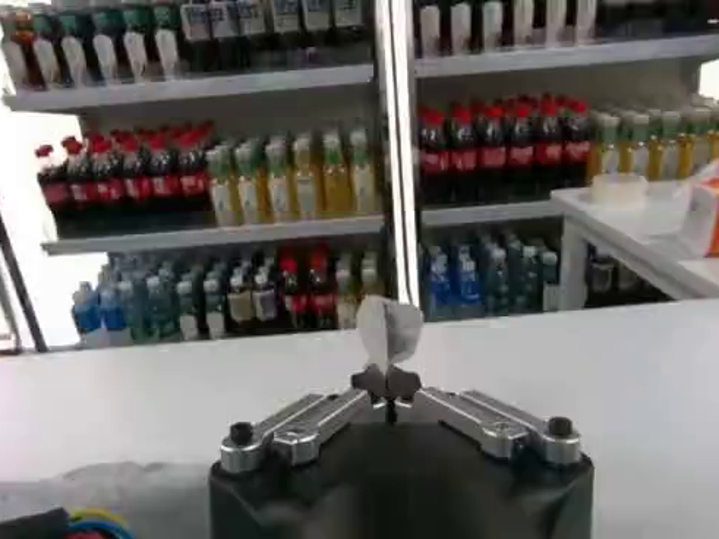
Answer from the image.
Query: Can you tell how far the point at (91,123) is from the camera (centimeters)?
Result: roughly 151.8 cm
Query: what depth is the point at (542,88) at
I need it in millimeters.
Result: roughly 1417 mm
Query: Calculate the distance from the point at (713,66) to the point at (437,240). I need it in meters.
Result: roughly 0.946 m
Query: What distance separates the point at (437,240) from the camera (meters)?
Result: roughly 1.447 m
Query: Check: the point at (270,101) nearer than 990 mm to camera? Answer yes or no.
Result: no
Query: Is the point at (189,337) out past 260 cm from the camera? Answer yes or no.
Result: no
